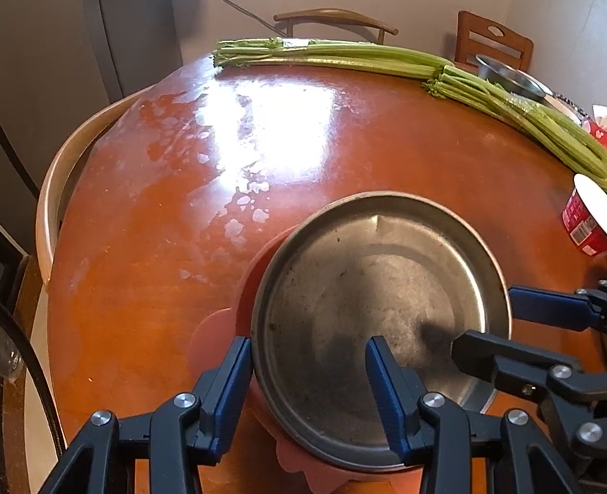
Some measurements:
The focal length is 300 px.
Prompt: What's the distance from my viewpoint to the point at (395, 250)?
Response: 155 mm

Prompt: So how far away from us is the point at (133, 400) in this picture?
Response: 145 mm

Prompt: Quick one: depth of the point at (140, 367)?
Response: 158 mm

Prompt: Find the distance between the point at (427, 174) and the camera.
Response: 276 mm

